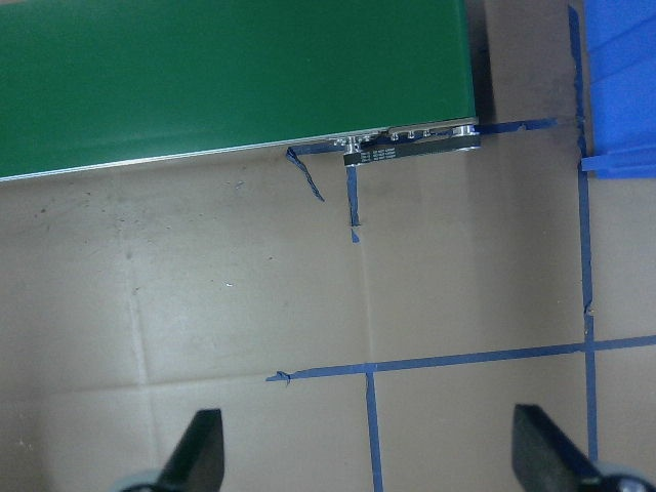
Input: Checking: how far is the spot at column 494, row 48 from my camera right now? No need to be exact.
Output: 483 mm.
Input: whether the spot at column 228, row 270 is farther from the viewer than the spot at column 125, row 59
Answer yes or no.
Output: Yes.
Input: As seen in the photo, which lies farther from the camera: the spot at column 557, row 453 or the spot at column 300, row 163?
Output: The spot at column 300, row 163.
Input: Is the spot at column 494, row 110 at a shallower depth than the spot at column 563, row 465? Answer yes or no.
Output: No.
